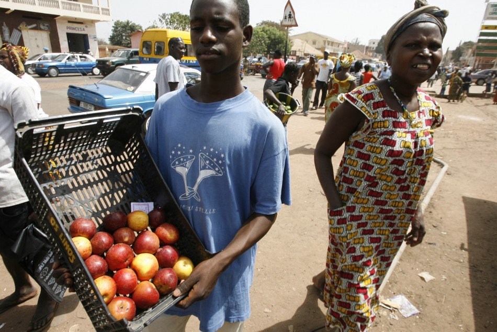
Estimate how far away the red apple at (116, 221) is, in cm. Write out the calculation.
Endpoints: (103, 227), (126, 215)
True span: about 11.9 cm
Span in the image = sqrt((126 - 103)^2 + (227 - 215)^2) = 26 px
Focal length: about 300 px
Distance = focal length * true span / span in the image = 300 * 11.9 / 26 = 137.3 cm
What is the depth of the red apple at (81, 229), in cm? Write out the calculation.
Endpoints: (69, 228), (96, 228)
True span: about 11.2 cm
Span in the image = 96 - 69 = 27 px
Distance = focal length * true span / span in the image = 300 * 11.2 / 27 = 124.4 cm
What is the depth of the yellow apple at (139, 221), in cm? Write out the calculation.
Endpoints: (127, 221), (148, 221)
True span: about 9.9 cm
Span in the image = 148 - 127 = 21 px
Distance = focal length * true span / span in the image = 300 * 9.9 / 21 = 141.4 cm
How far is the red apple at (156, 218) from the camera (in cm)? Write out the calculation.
Endpoints: (149, 224), (165, 213)
True span: about 9.3 cm
Span in the image = sqrt((165 - 149)^2 + (224 - 213)^2) = 19 px
Distance = focal length * true span / span in the image = 300 * 9.3 / 19 = 146.8 cm
